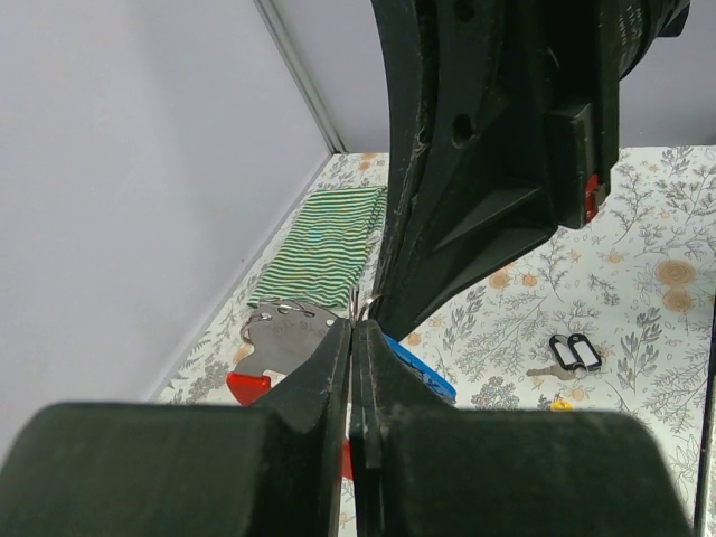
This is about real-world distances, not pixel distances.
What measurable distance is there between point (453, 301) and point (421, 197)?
479mm

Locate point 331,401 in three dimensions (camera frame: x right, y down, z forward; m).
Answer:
(-0.005, 0.023, 0.079)

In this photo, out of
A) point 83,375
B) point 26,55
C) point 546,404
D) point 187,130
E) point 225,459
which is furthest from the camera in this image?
point 187,130

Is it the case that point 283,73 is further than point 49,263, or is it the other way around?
point 283,73

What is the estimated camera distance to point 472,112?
0.410ft

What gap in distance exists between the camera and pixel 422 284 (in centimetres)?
15.9

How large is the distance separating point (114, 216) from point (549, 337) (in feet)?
2.08

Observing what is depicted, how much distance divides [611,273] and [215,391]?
584 millimetres

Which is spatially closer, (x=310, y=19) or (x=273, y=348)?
(x=273, y=348)

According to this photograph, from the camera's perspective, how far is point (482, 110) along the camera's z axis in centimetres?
12.4

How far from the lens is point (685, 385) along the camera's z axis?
43.2cm

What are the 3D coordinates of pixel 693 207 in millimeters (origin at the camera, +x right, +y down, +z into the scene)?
(429, -86, 554)

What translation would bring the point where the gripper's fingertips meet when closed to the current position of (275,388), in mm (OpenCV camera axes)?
(-13, 4, -64)

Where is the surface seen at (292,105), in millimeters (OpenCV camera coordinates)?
(-144, -356, 916)

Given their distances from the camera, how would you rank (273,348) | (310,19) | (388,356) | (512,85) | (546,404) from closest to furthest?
(388,356) → (512,85) → (273,348) → (546,404) → (310,19)

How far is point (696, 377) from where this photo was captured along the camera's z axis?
17.03 inches

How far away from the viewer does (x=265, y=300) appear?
742mm

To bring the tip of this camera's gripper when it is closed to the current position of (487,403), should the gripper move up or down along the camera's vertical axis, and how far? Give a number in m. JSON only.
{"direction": "down", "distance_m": 0.130}

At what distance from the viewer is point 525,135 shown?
143 mm

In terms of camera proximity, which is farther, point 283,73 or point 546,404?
point 283,73

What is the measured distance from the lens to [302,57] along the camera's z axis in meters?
0.88

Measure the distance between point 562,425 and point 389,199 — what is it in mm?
129

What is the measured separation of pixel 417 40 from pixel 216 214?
2.391ft

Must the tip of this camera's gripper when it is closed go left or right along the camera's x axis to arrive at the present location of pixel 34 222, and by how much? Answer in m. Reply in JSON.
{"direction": "left", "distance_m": 0.430}

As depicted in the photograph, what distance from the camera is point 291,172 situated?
0.94m

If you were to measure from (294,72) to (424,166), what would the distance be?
857 mm

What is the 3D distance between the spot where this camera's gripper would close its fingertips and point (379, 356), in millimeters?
45
